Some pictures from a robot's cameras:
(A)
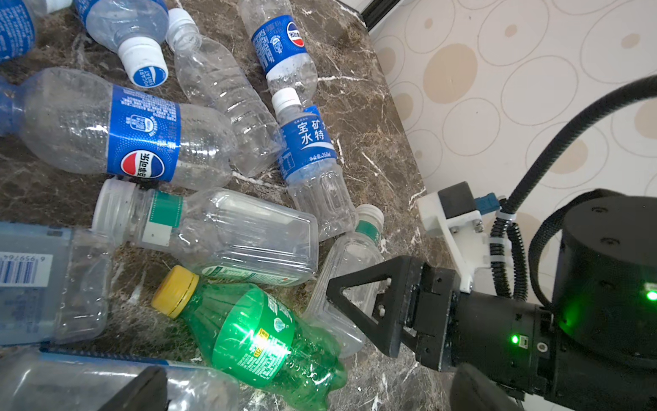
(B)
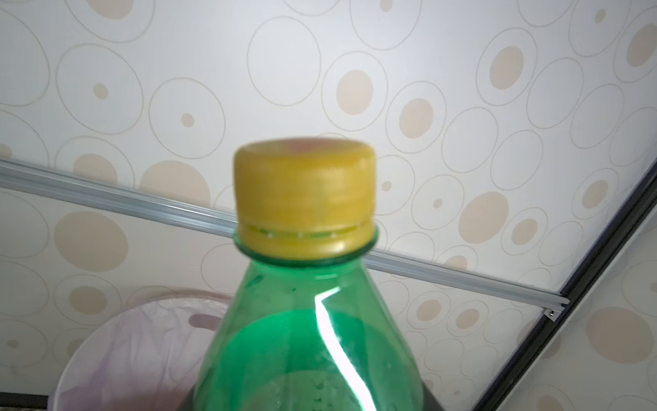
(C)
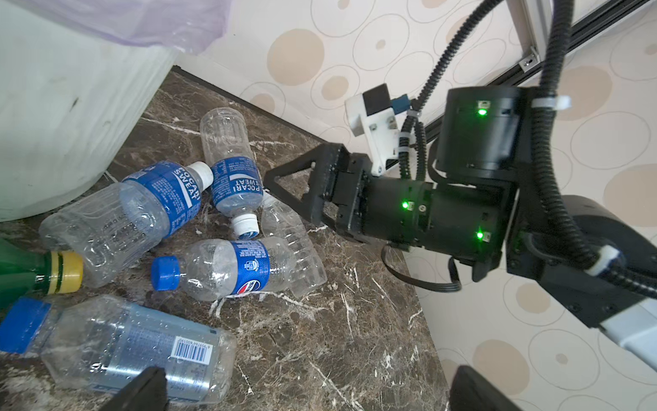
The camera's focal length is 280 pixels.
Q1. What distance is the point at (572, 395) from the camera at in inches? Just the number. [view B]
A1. 25.8

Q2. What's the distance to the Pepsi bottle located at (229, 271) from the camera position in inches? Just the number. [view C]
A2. 11.1

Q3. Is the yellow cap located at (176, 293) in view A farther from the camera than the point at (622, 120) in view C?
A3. no

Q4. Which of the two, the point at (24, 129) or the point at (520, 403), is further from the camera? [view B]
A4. point at (520, 403)

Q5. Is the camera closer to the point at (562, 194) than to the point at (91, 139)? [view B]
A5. no

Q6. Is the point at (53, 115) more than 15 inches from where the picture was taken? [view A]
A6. no

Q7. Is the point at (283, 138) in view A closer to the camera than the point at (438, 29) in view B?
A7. yes

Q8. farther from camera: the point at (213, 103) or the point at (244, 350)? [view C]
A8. point at (213, 103)

